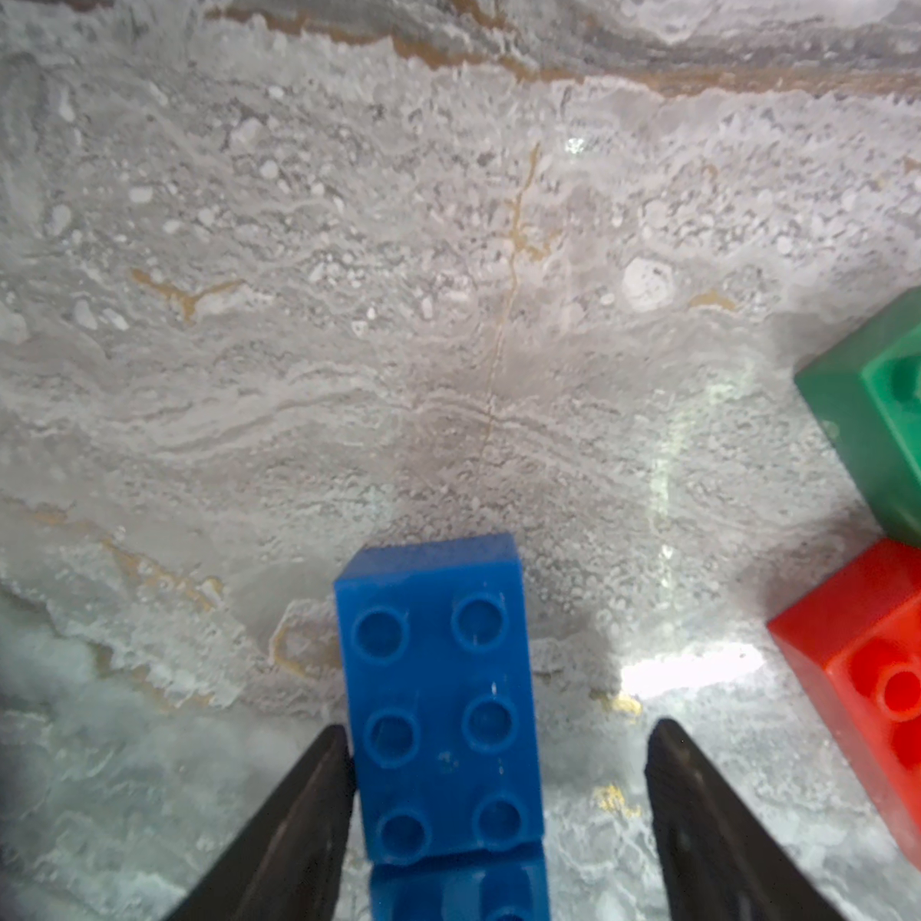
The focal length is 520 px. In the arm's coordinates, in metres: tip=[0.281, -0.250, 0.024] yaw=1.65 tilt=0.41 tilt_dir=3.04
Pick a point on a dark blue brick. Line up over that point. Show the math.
Dark blue brick: at (440, 701)
Spot straight below the gripper: (503, 745)
Offset right in the image ≈ -0.011 m
Offset up in the image ≈ 0.012 m
Image right, in the arm's axes = (cos(yaw), sin(yaw)) = (cos(1.65), sin(1.65)) = (-0.079, 0.997)
Image up, in the arm's axes = (-sin(yaw), cos(yaw)) = (-0.997, -0.079)
Move = offset right × image right + offset up × image up = -0.011 × (-0.079, 0.997) + 0.012 × (-0.997, -0.079) = (-0.011, -0.012) m
Target = tip + move = (0.281, -0.250) + (-0.011, -0.012) = (0.270, -0.262) m
Length of the move = √((-0.011)² + (-0.012)²) = 0.016 m
Lined up already (within 0.02 m)? 0.016 < 0.02, so yes
